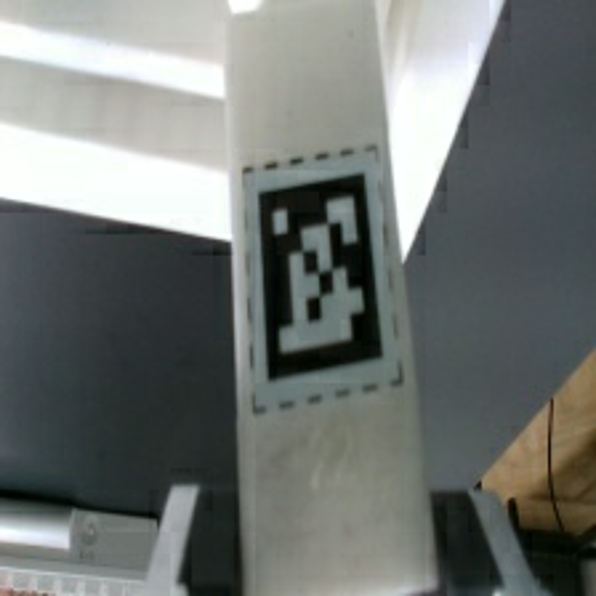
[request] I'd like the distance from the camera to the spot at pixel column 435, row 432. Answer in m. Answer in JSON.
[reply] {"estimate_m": 0.301}
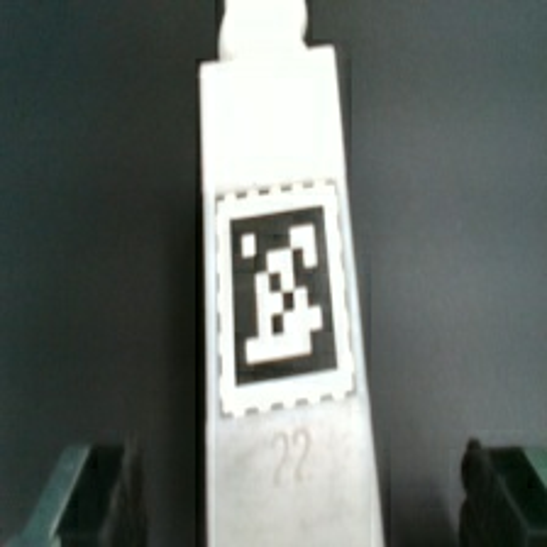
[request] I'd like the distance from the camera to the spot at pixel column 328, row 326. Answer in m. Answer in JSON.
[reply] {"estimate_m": 0.075}
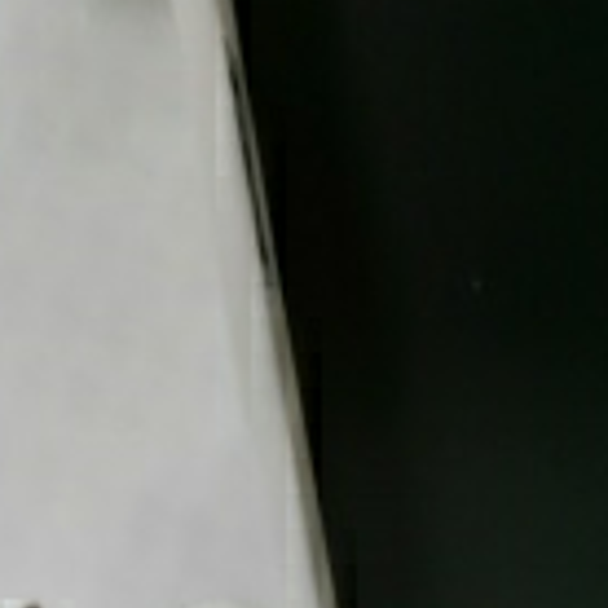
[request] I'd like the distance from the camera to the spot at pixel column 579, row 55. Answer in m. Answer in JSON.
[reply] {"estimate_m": 0.133}
